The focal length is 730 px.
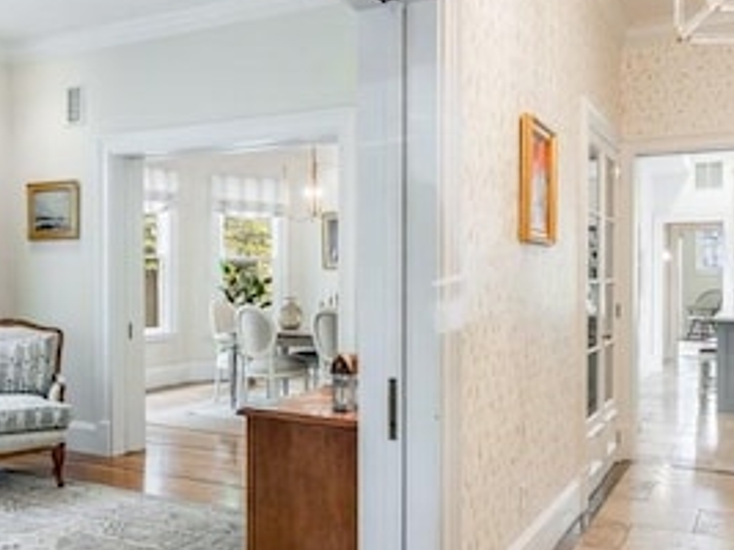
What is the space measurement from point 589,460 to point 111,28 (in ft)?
13.9

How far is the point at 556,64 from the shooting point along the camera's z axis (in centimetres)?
337

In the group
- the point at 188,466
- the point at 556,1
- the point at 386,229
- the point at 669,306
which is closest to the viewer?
the point at 386,229

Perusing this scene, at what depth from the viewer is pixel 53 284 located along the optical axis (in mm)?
5591

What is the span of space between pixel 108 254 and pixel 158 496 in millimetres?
1810

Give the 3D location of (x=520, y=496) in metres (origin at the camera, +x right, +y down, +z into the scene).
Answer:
(0.64, 0.91, 2.95)

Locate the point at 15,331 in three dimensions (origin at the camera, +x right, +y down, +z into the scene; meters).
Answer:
(-2.32, 0.38, 5.14)

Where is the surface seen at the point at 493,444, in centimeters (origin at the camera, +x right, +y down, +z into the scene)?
(47, 62, 264)

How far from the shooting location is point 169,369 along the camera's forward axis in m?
8.26

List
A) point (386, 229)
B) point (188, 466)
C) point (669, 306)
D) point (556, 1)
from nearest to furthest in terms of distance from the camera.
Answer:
point (386, 229) < point (556, 1) < point (188, 466) < point (669, 306)

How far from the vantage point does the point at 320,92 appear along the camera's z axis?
452cm

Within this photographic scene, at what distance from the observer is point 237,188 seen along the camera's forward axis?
28.9ft

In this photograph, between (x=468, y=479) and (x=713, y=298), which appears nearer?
(x=468, y=479)

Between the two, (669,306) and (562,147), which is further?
(669,306)

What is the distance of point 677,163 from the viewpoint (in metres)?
9.92

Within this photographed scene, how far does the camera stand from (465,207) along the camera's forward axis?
7.83 ft

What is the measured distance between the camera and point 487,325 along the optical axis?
258 cm

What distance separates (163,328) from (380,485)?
21.1 feet

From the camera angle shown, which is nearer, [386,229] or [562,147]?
[386,229]

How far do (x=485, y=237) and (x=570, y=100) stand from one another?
4.68 feet

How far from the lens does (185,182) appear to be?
8.40 metres

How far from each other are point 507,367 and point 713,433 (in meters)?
3.77

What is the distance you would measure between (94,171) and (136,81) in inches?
27.7
